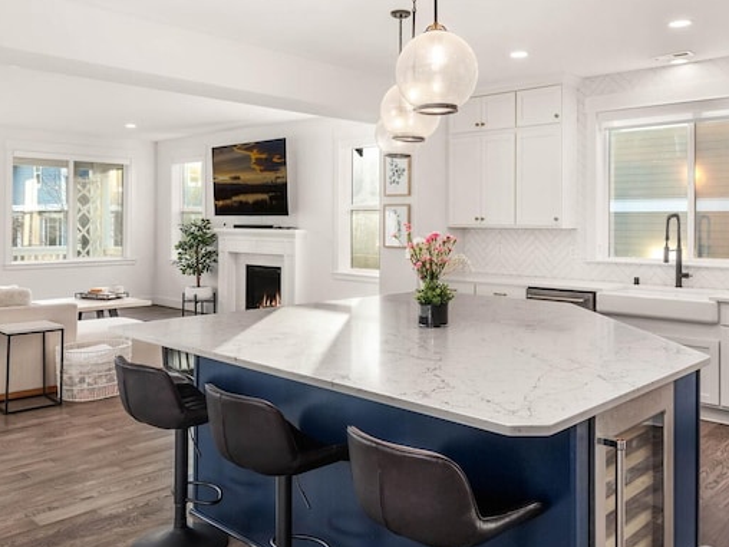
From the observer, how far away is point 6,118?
8.60 metres

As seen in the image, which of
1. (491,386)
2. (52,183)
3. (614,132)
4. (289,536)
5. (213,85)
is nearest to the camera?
(491,386)

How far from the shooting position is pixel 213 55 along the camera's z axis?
4.74 meters

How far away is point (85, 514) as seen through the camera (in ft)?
10.4

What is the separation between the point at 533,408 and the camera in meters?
1.74

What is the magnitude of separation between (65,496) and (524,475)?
249 centimetres

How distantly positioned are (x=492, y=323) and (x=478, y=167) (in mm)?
3173

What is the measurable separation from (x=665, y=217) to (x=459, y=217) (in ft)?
5.91

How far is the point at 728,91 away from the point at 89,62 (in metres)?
4.53

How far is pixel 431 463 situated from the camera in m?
1.65

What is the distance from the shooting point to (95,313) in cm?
977

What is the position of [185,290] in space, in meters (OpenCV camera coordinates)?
(-2.55, 0.25, 9.61)

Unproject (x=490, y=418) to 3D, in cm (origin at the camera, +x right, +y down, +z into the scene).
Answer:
(31, 36, 167)

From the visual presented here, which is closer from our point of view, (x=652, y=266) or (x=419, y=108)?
(x=419, y=108)

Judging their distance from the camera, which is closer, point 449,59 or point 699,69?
point 449,59

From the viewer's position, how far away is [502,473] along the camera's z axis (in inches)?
79.3

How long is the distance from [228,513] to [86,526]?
2.13 ft

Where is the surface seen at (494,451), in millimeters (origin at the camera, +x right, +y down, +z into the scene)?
(392, 537, 2027)

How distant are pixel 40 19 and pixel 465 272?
13.2 ft

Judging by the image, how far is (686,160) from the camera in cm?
545

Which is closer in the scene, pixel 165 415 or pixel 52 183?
pixel 165 415

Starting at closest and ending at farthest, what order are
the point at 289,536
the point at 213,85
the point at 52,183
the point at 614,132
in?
the point at 289,536 < the point at 213,85 < the point at 614,132 < the point at 52,183

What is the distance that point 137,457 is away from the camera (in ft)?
12.9
